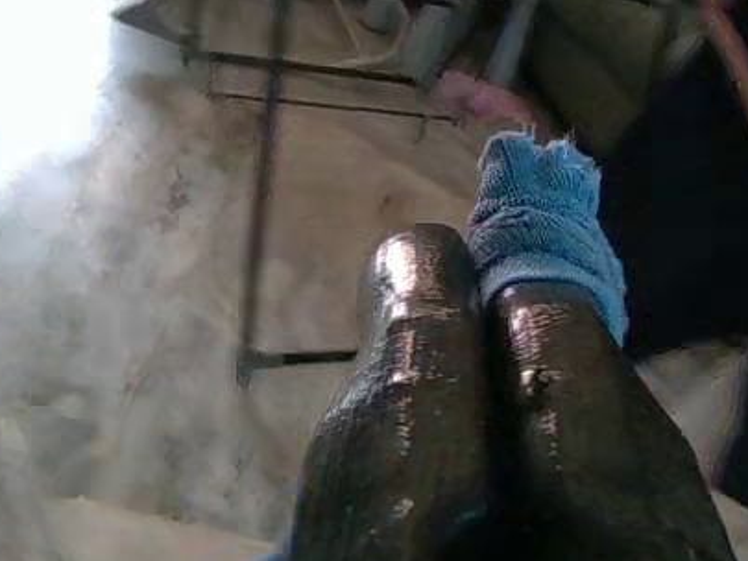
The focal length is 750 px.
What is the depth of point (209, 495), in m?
0.847
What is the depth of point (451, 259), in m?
0.090
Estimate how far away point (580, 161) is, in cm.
9.7
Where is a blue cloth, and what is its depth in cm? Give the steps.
Pixel: (532, 224)
Opposite edges: (469, 220), (608, 244)
Apparent size = √((608 - 469)² + (244 - 220)²) = 141 px
True size ≈ 1.8 cm
Depth = focal length · true size / apparent size = 750 · 1.8 / 141 = 9.6 cm
